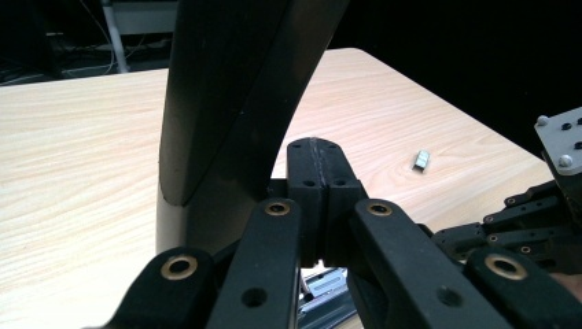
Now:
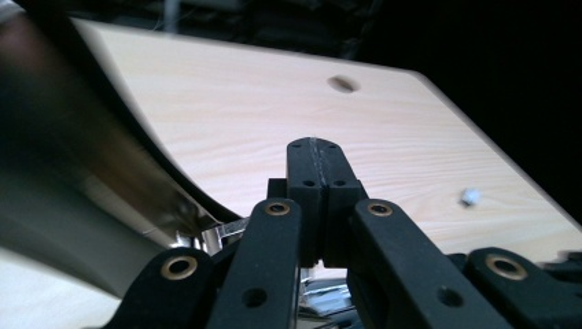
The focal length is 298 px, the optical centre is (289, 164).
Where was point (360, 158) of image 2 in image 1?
hidden
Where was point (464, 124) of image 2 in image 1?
[414, 85]
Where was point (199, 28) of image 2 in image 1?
[153, 59]
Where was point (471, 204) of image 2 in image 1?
[427, 167]
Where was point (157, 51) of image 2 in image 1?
[69, 97]
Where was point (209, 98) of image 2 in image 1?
[129, 131]
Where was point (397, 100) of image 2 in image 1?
[339, 80]
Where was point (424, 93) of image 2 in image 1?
[369, 65]
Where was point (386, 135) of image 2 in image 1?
[328, 118]
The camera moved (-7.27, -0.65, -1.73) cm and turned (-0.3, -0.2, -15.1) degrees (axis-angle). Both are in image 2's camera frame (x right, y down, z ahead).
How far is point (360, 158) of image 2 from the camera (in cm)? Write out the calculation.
Match in image 1: hidden, so can't triangulate
Depth ≈ 38.3 cm
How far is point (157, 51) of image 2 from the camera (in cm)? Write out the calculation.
Match in image 1: (69, 97)
Lens distortion: small
Corrected for the turn = (69, 97) rotated by (0.3, 0.2, 15.1) degrees = (95, 41)
Parallax in x = 95 - 157 = -62 px
Pixels from centre = 95 - 289 = -194 px
Depth = (focal length · move right - pixels from centre · move ahead) / parallax = (298 · (-7.27) - (-194) · (-1.73)) / (-62) = (-2166.46 - 335.62) / (-62) = -2502.08 / (-62) = 40.4 cm
